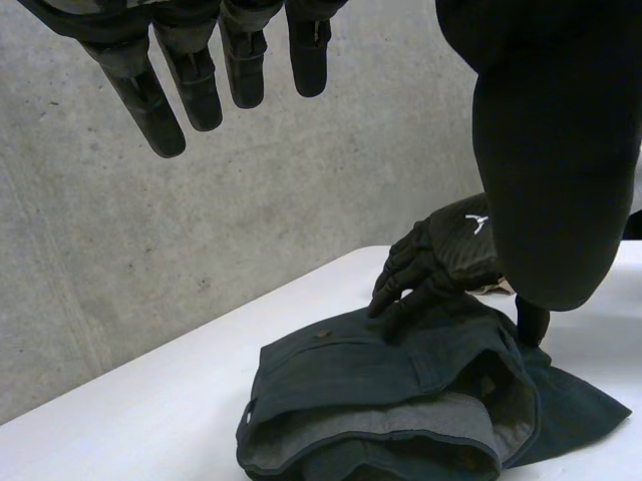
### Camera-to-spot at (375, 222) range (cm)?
About 107.7 cm.

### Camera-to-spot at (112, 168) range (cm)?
About 64.9 cm.

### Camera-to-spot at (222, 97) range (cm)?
About 77.7 cm.

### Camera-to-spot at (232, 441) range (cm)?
About 37.6 cm.

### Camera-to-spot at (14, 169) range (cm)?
About 56.4 cm.

